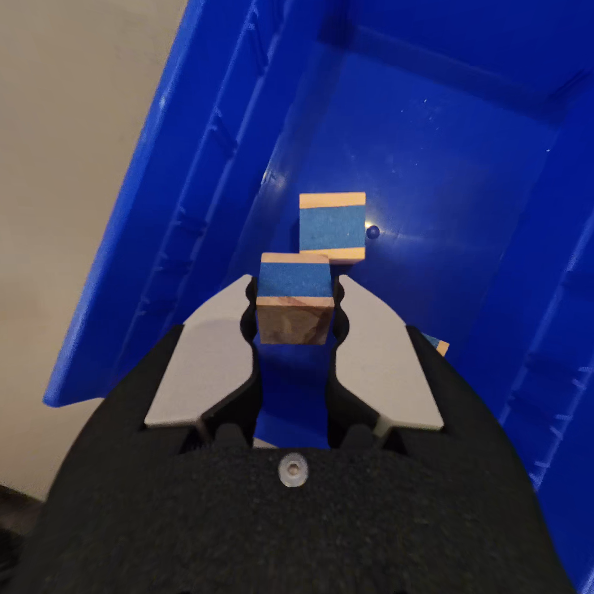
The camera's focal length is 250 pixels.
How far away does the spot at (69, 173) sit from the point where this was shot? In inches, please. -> 7.7 in
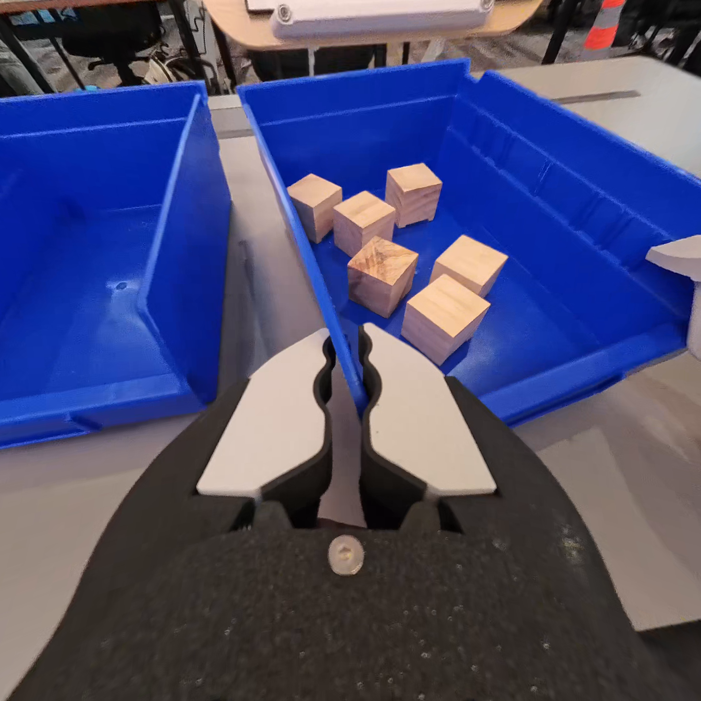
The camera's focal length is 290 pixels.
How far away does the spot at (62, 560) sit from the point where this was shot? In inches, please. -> 6.3 in
